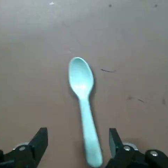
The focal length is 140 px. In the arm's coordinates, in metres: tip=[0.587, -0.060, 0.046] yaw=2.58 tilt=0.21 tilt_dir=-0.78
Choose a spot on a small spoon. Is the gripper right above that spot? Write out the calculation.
Small spoon: pixel (82, 90)
Where the gripper would land: (85, 122)
Error right in the image ≈ -0.004 m
Error up in the image ≈ 0.044 m
Image right, in the arm's axes = (cos(yaw), sin(yaw)) = (cos(2.58), sin(2.58)) = (-0.846, 0.533)
Image up, in the arm's axes = (-sin(yaw), cos(yaw)) = (-0.533, -0.846)
Move = error right * image right + error up * image up = -0.004 * (-0.846, 0.533) + 0.044 * (-0.533, -0.846) = (-0.020, -0.039) m
Goal = tip + move = (0.587, -0.060) + (-0.020, -0.039) = (0.567, -0.099) m
Distance to move = sqrt((-0.020)^2 + (-0.039)^2) = 0.044 m
Lined up (within 0.02 m)? 0.044 >= 0.02, so no
